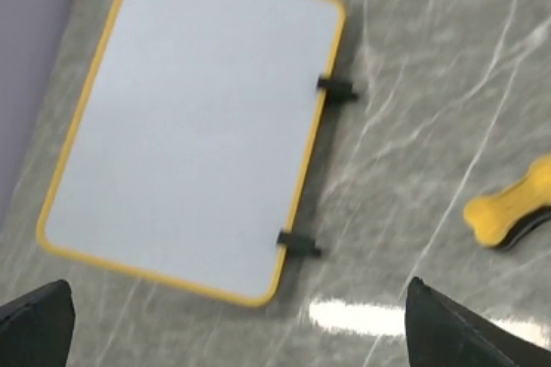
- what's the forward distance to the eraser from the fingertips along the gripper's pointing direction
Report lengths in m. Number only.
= 0.183
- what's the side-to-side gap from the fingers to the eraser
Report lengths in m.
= right by 0.184
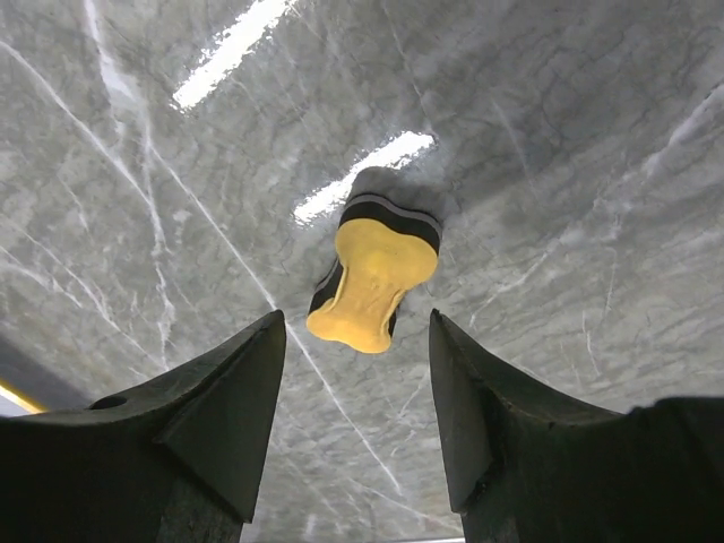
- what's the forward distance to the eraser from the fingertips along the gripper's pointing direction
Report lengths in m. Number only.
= 0.023
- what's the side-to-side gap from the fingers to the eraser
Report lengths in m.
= right by 0.006
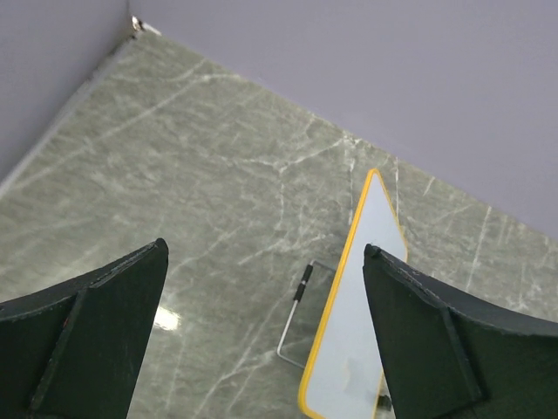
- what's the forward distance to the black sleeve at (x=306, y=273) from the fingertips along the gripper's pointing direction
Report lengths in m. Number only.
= 0.177
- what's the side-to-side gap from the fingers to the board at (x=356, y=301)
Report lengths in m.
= right by 0.094
